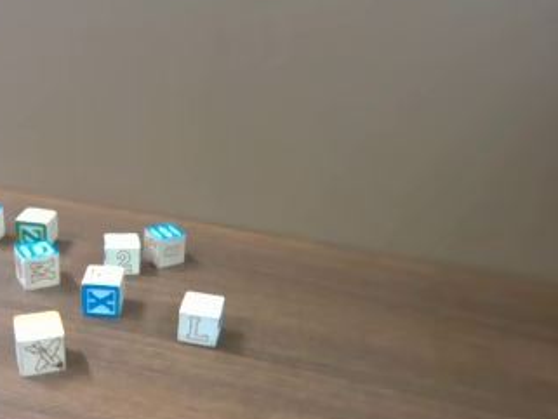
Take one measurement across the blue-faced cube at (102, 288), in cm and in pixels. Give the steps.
Real size ≈ 4.0 cm
Opposite edges: (101, 317), (104, 267)
Apparent size = sqrt((104 - 101)^2 + (317 - 267)^2) = 50 px
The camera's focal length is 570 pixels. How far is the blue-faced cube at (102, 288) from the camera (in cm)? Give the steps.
Distance from the camera = focal length * real size / apparent size = 570 * 4.0 / 50 = 45.6 cm
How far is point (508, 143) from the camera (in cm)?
56.2
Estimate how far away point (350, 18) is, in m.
0.54
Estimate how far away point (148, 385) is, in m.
0.38
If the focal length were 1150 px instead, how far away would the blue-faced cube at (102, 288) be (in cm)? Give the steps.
Distance from the camera = focal length * real size / apparent size = 1150 * 4.0 / 50 = 92.0 cm
